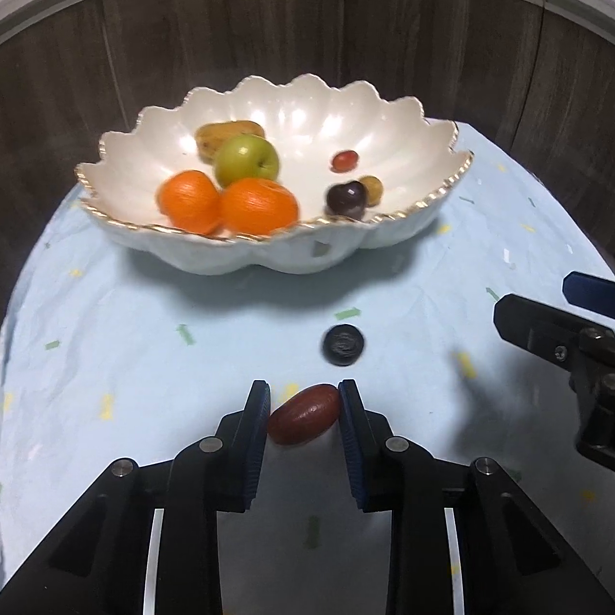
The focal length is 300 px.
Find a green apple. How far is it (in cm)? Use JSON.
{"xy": [242, 156], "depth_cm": 17.6}
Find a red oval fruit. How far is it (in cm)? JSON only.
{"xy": [310, 411], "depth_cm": 11.0}
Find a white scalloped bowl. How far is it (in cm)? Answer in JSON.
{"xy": [310, 121], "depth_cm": 26.6}
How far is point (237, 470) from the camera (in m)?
0.069
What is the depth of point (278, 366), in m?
0.145
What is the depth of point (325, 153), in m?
0.258
